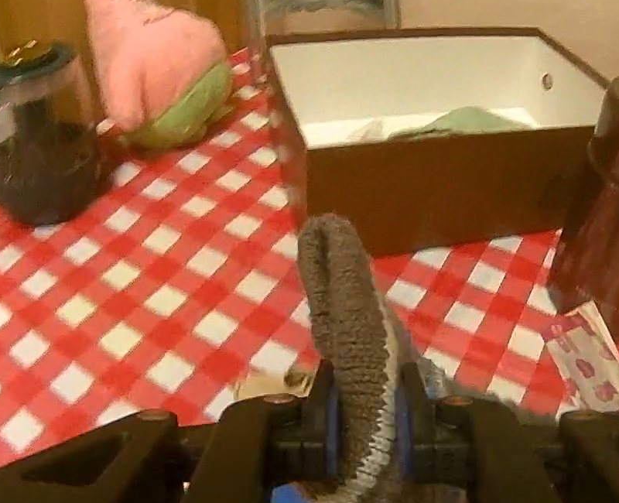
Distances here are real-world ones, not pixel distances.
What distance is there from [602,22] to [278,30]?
424 millimetres

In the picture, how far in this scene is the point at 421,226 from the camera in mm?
486

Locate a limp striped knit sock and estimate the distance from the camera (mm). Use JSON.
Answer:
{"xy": [350, 332], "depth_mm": 141}

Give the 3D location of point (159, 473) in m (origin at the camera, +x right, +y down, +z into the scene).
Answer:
(-0.024, 0.035, 0.085)

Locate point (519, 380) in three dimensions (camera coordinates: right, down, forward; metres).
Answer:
(0.153, 0.097, 0.399)

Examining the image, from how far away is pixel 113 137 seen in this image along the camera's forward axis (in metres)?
0.659

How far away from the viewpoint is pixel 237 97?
0.727 meters

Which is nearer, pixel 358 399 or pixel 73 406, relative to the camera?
pixel 358 399

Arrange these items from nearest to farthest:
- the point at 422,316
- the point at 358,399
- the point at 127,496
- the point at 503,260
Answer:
the point at 127,496 < the point at 358,399 < the point at 422,316 < the point at 503,260

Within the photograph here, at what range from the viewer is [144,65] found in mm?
557

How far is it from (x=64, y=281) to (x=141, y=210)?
0.372ft

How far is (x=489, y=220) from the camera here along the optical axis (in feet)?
1.641

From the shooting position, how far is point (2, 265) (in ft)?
1.615

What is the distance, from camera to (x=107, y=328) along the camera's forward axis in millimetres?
441

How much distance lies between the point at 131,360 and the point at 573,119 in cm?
53.1

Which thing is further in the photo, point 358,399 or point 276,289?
point 276,289

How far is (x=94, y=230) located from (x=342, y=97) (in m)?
0.321

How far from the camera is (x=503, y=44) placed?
0.647 meters
